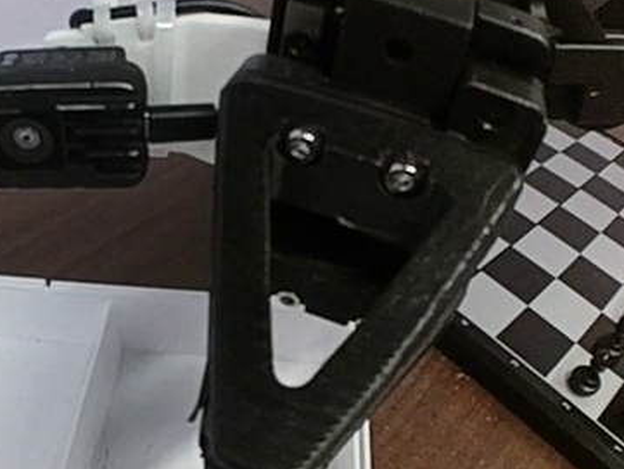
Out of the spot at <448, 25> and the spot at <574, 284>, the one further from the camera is the spot at <574, 284>.
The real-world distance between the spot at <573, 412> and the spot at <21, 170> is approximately 23.9cm.
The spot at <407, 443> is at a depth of 23.9cm.
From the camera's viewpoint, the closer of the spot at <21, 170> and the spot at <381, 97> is the spot at <381, 97>.
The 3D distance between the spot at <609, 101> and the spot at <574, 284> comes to 14.1cm.
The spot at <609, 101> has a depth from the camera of 18.5cm.
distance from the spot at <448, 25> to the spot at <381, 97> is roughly 2.2cm
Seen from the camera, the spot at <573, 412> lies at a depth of 23.8cm.
